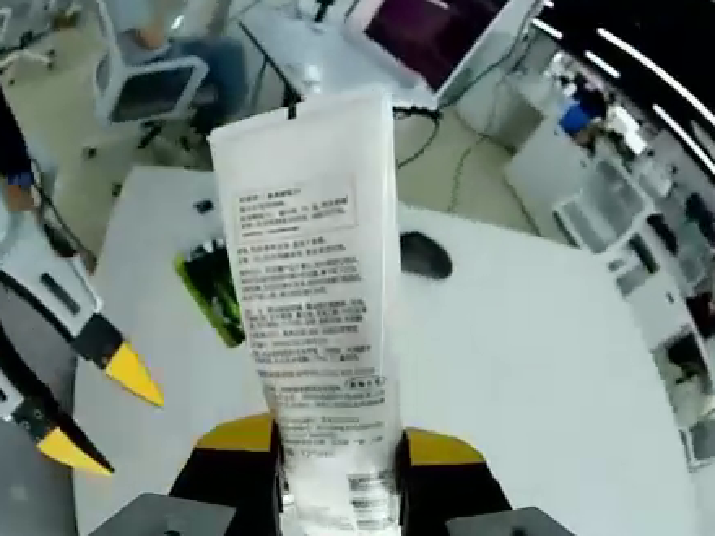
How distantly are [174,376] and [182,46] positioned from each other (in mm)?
1308

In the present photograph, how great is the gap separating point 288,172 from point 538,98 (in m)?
3.219

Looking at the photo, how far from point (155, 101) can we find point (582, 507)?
5.330 feet

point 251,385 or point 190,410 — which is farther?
point 251,385

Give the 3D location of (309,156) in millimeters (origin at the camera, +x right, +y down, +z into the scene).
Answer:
(-12, -27, 81)

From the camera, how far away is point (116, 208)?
1.060 ft

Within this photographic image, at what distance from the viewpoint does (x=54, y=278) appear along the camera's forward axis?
11.5 cm

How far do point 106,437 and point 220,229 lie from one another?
25.4 cm

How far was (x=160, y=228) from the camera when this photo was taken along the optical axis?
0.335 m

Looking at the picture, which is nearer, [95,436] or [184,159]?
[95,436]

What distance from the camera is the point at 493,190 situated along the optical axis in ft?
8.176

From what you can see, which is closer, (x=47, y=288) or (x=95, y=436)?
(x=47, y=288)

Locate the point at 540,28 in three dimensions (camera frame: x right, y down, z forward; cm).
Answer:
(238.2, -303.9, 314.2)

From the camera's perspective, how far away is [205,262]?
33.5 centimetres

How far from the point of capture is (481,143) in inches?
121.04

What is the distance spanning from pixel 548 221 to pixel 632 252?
0.772 meters

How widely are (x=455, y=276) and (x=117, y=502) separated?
0.490 meters

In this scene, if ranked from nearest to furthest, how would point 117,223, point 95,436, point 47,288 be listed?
point 47,288
point 95,436
point 117,223

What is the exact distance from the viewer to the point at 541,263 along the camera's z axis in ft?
2.149

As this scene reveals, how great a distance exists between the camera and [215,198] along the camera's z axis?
392 millimetres

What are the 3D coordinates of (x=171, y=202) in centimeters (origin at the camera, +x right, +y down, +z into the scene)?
(-22.0, -7.8, 36.1)

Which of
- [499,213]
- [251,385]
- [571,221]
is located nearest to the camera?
[251,385]

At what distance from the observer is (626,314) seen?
0.756 m
